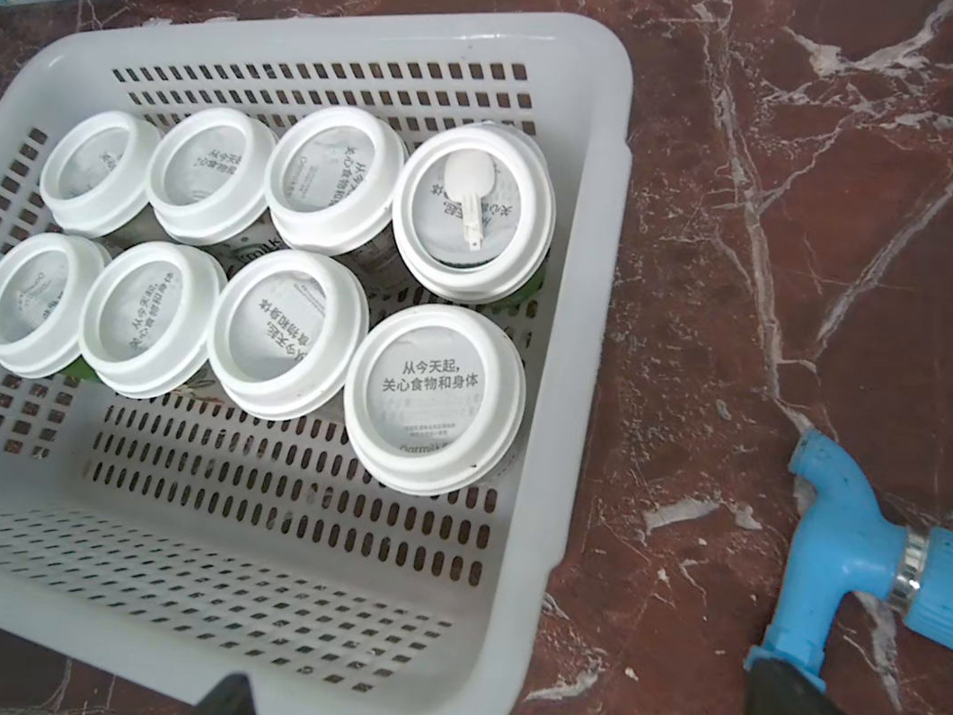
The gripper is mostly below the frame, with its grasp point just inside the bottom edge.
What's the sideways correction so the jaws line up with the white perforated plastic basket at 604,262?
right by 3.5 cm
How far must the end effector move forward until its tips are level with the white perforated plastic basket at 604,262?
13.8 cm
